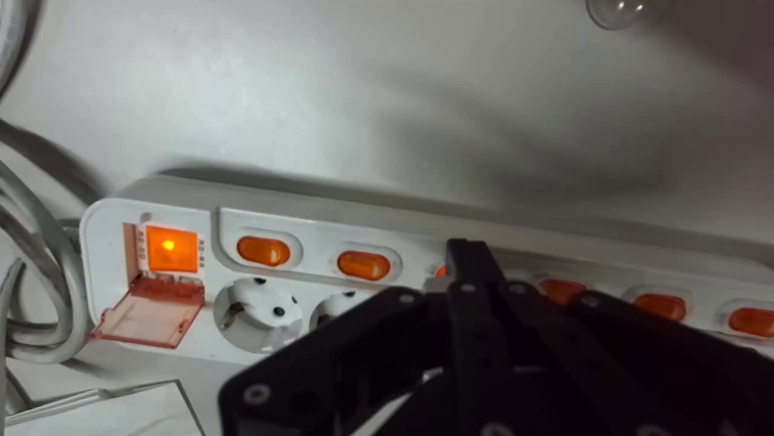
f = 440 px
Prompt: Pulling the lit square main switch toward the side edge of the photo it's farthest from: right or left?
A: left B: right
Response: B

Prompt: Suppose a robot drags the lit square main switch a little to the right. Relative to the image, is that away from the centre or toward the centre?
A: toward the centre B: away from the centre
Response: A

